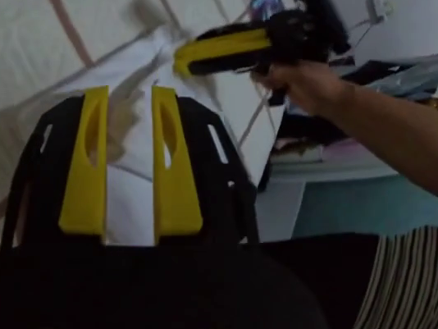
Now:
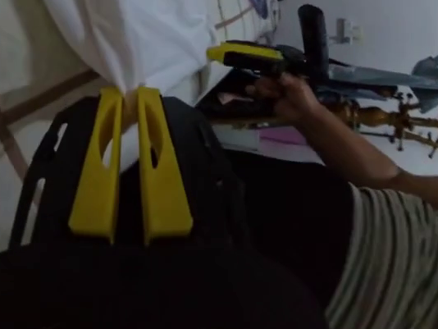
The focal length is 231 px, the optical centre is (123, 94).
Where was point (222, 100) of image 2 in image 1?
[278, 145]
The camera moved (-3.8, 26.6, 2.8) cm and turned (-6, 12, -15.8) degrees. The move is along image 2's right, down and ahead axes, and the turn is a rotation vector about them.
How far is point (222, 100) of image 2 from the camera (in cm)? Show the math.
Same point in image 1: (278, 145)
Lens distortion: too large to triangulate
Estimated depth ≈ 104.3 cm
